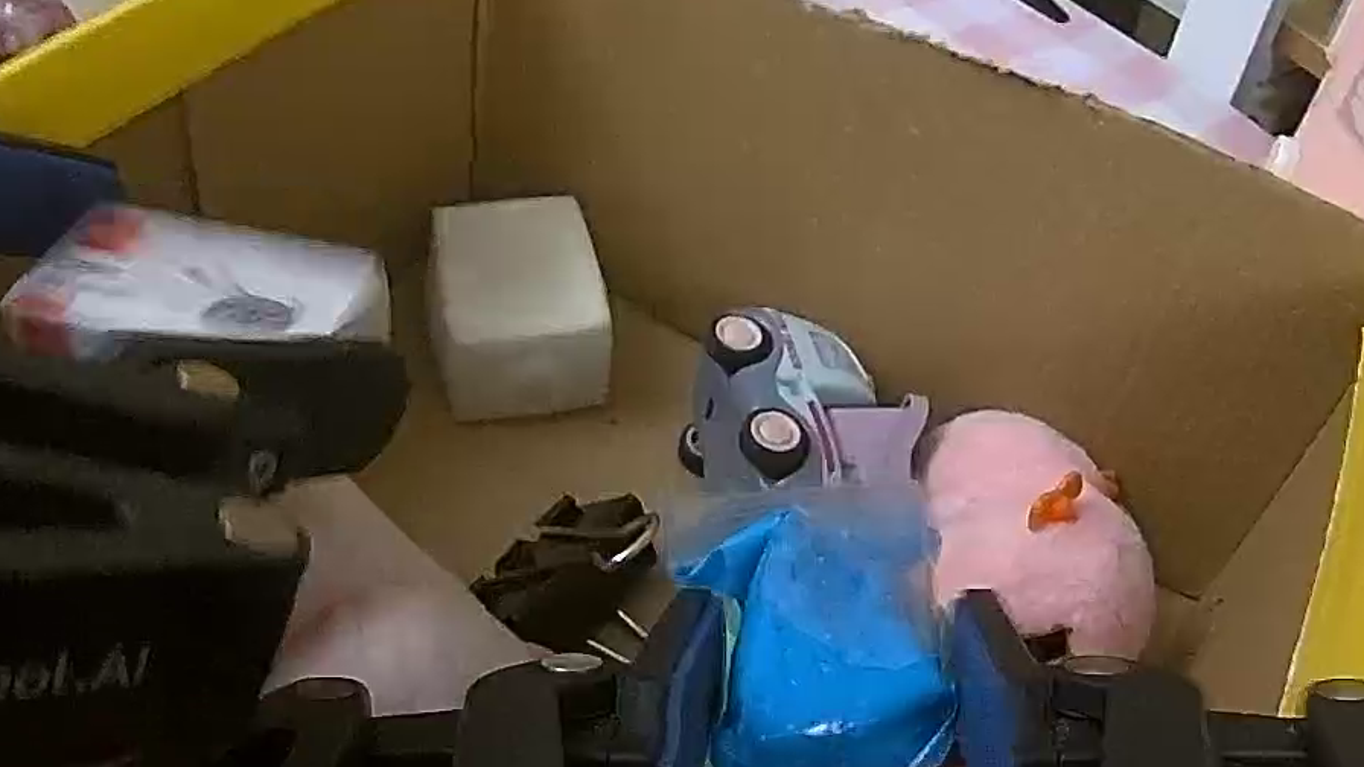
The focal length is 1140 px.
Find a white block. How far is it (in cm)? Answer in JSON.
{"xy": [518, 291], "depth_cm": 26.8}
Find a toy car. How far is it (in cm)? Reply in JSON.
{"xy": [789, 408], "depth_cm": 24.3}
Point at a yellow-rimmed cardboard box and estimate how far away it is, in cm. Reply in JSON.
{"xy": [475, 31], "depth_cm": 27.6}
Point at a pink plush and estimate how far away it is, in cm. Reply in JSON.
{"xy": [1034, 525], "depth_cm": 21.6}
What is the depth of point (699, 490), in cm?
27.3
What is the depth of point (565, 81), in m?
0.275
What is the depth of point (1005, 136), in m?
0.229
